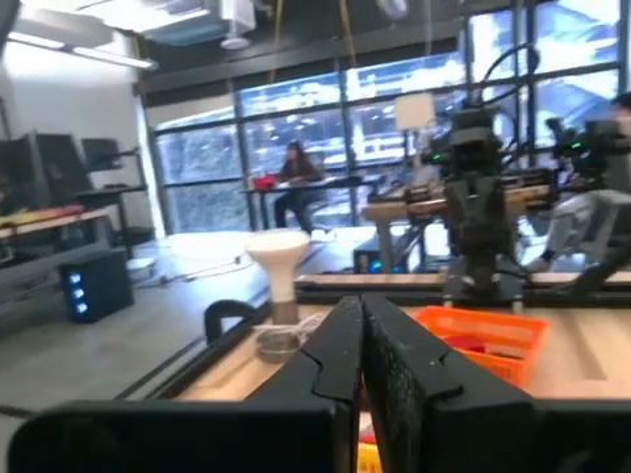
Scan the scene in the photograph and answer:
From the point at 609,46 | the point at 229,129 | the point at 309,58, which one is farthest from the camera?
the point at 229,129

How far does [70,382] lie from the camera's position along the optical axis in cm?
238.4

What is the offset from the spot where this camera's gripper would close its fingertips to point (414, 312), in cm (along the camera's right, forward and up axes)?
(15.3, 59.8, -10.6)

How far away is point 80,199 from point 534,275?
154.23 inches

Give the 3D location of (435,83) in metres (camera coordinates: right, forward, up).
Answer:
(1.203, 4.236, 1.531)

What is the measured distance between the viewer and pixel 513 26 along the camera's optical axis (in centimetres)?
387.1

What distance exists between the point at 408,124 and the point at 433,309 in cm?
226.2

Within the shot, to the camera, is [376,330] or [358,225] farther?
[358,225]

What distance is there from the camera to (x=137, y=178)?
4526mm

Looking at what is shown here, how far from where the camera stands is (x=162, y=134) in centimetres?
527.9

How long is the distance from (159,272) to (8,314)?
132.3cm

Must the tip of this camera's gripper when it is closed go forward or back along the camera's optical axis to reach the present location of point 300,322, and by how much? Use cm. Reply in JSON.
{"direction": "forward", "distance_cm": 50.3}

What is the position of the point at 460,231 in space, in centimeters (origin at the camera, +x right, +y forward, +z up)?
(22.9, 66.6, 0.7)

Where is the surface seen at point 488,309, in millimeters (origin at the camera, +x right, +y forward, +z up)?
(278, 675, -117)

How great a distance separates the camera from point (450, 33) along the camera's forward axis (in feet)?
13.47

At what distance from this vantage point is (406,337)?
0.08m

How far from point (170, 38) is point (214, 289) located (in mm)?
2887

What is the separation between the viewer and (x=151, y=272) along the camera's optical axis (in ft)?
14.36

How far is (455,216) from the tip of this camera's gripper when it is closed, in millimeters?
473

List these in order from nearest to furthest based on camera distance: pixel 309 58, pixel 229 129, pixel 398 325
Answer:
pixel 398 325 < pixel 309 58 < pixel 229 129

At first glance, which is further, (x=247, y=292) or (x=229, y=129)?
(x=229, y=129)

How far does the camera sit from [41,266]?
3.22m

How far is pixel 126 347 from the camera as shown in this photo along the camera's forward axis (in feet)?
9.08

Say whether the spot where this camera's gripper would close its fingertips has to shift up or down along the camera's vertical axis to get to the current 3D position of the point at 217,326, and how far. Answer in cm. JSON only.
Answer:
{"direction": "down", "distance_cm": 13.5}

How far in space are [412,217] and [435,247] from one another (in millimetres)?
2778

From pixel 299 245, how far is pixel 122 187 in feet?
13.57

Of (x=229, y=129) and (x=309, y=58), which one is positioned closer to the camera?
(x=309, y=58)
